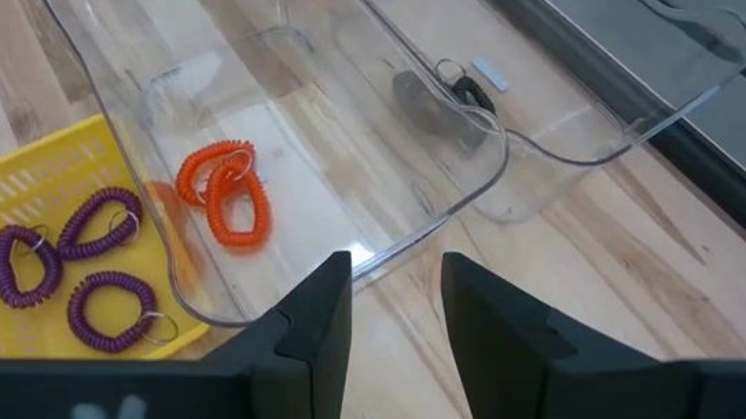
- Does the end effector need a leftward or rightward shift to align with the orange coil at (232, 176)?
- Left
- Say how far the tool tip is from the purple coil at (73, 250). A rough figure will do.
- About 26 cm
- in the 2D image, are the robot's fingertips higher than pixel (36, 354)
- Yes
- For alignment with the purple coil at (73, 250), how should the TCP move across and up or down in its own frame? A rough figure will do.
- 19 cm to the left and 8 cm down
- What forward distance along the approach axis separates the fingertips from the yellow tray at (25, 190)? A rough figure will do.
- About 16 cm
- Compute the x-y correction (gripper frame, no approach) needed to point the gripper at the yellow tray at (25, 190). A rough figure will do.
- 22 cm to the left and 4 cm down
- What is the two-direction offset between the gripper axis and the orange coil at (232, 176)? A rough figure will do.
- 10 cm to the left and 4 cm down
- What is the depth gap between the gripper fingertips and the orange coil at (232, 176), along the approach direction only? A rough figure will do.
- About 20 cm
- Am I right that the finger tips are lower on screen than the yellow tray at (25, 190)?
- Yes
